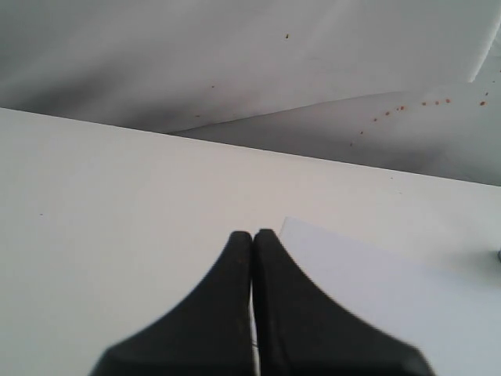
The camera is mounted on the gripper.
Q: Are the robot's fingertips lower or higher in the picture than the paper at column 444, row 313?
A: higher
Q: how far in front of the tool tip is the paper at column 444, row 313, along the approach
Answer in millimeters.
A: ~269 millimetres
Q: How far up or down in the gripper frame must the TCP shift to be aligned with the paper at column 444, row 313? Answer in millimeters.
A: 246 millimetres down
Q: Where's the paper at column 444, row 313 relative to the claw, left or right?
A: right
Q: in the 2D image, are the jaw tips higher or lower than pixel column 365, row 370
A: higher
